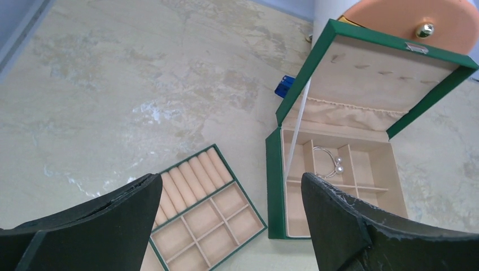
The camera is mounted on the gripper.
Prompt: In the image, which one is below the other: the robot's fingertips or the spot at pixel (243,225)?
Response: The spot at pixel (243,225).

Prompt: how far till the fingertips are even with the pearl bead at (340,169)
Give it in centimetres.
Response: 17.7

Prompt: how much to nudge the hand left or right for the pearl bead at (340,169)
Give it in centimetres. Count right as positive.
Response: 18.8

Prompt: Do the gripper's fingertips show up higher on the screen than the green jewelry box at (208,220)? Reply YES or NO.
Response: YES.

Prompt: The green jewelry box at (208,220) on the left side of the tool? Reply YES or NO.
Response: YES.

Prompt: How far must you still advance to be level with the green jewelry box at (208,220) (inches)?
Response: 2.9

